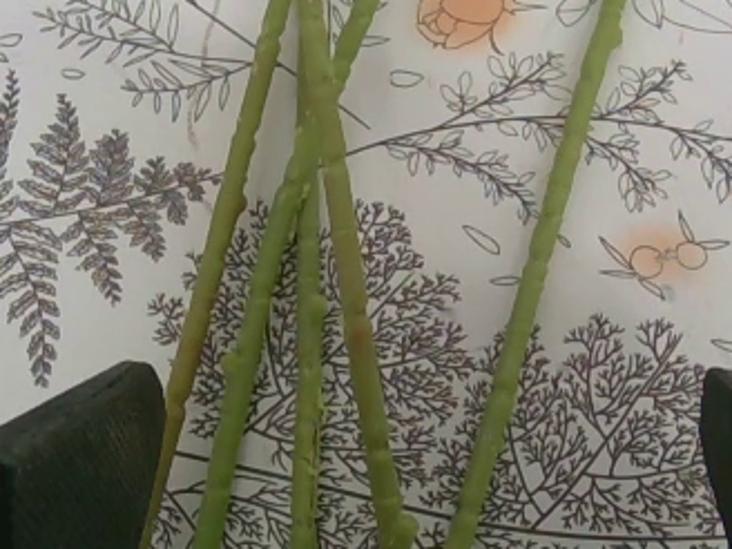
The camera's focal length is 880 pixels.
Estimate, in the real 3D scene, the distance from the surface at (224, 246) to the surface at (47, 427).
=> Roughly 0.070 m.
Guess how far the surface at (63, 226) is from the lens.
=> 0.184 m, roughly.
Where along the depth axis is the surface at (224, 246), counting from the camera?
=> Estimated at 0.179 m.
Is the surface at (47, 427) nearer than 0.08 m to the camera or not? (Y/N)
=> N
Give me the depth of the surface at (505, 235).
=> It's about 0.175 m away.
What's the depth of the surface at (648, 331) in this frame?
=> About 0.168 m from the camera.
